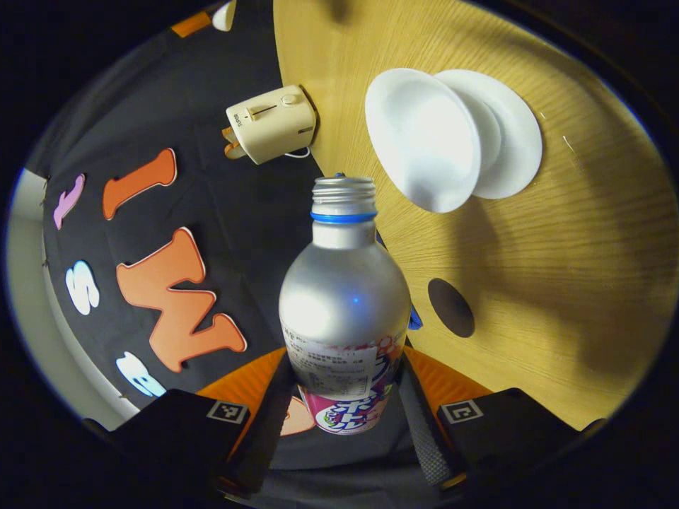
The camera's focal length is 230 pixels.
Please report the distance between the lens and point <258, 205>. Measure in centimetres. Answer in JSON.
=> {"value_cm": 53.4}
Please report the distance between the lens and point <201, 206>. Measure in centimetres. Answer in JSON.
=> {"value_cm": 49.7}
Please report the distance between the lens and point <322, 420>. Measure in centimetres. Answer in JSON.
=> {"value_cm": 11.3}
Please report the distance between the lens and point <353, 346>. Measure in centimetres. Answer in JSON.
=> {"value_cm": 8.4}
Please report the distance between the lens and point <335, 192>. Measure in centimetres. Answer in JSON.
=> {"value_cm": 8.5}
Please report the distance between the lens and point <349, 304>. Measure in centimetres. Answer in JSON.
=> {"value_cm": 8.3}
